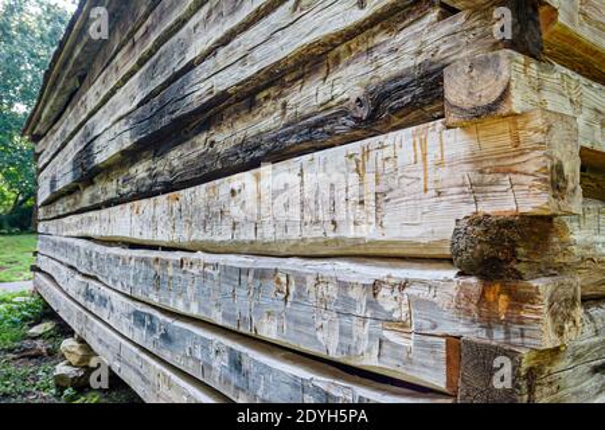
- the hewn wooden log at pixel [362, 192] width, estimated: 0.40 m
- depth of the hewn wooden log at pixel [362, 192]: 2.34 m
